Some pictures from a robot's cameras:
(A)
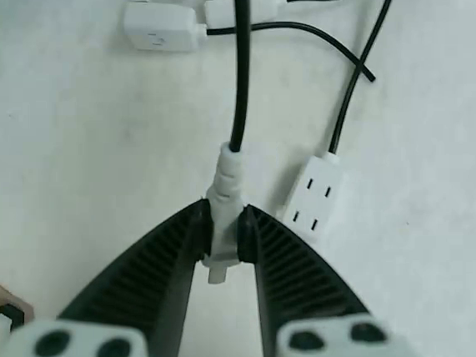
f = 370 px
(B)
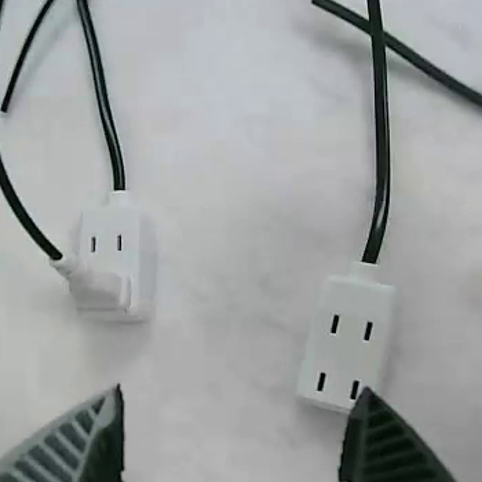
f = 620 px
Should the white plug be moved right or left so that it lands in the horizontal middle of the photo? left
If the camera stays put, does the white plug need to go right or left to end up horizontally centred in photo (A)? right
